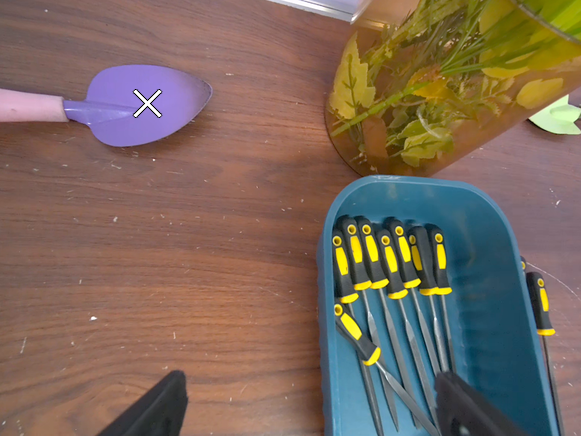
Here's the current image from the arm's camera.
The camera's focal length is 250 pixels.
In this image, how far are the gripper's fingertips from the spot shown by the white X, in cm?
Approx. 24.7 centimeters
